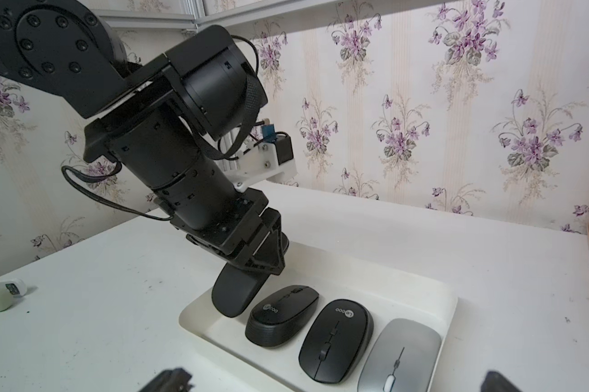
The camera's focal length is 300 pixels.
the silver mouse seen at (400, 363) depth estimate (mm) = 283
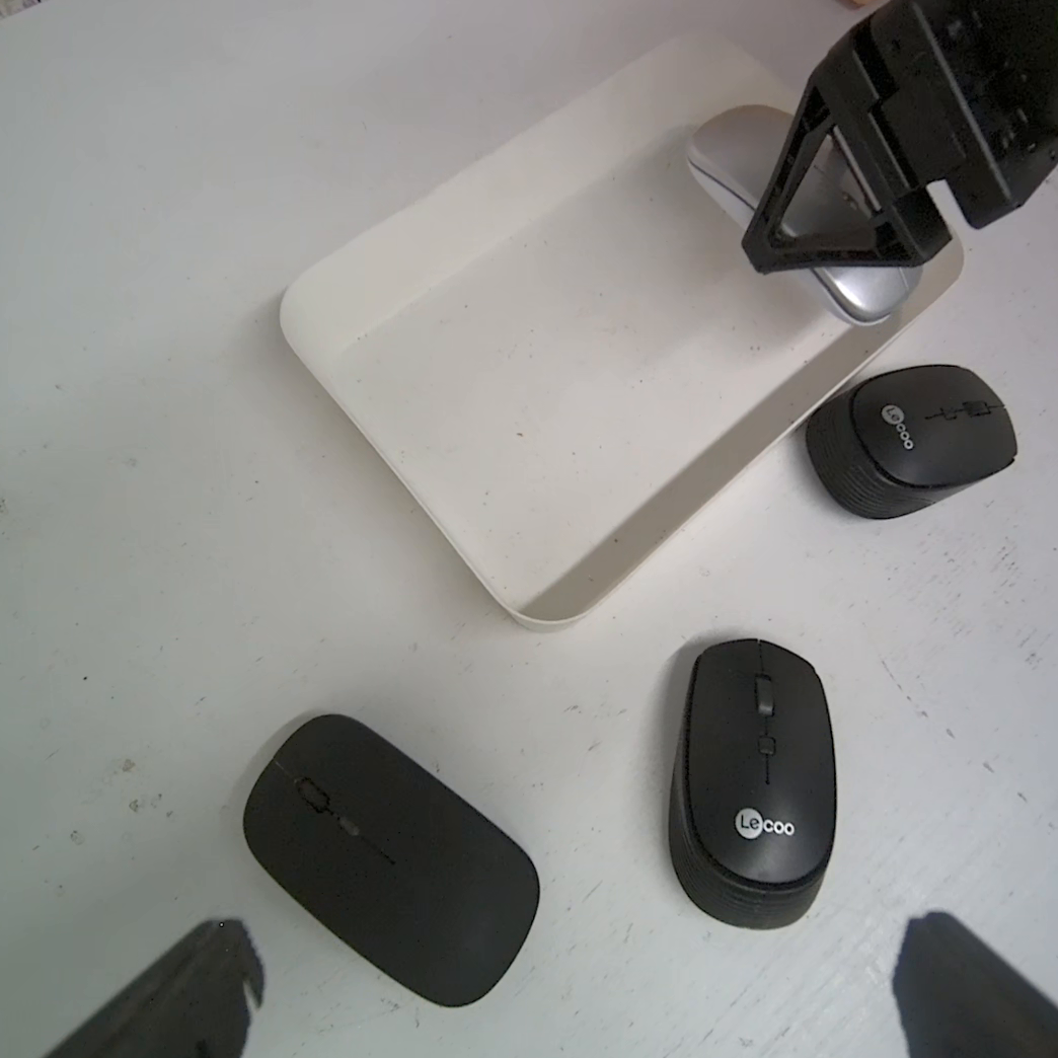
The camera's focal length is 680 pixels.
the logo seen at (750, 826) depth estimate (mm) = 238
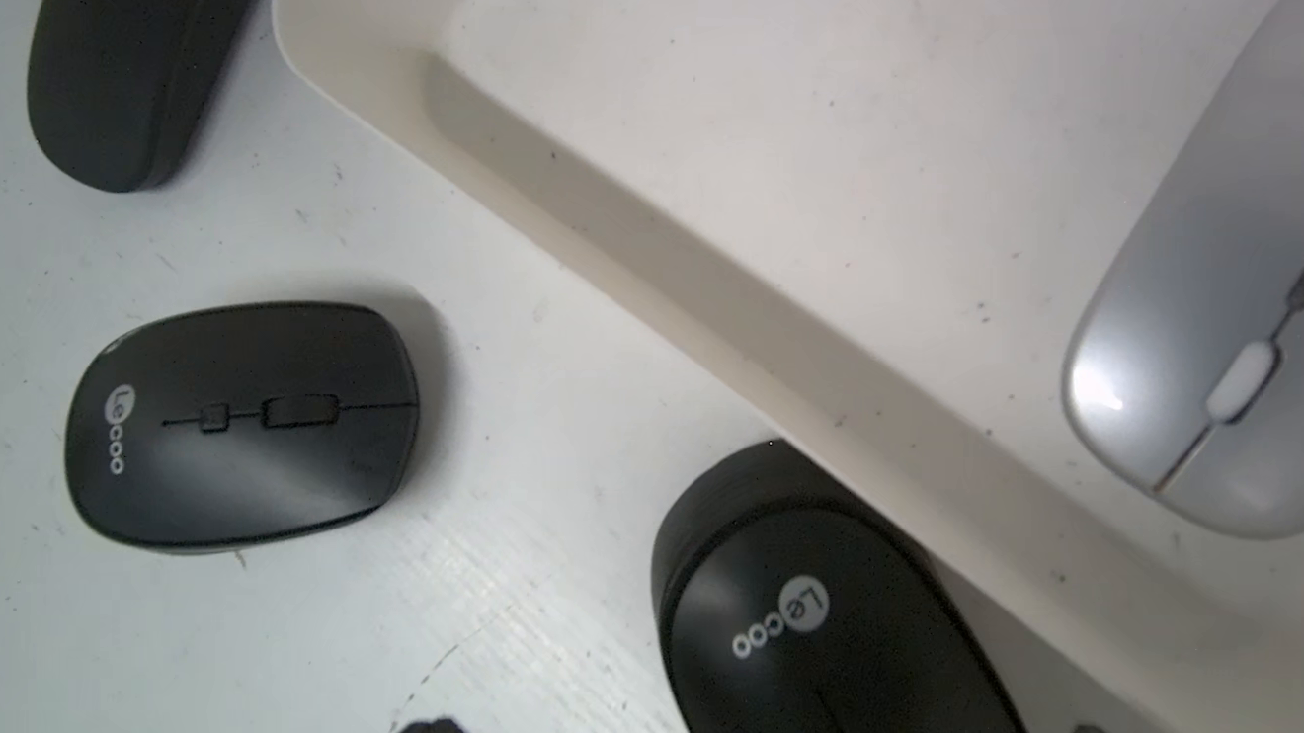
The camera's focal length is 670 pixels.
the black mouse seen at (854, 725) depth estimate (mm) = 122
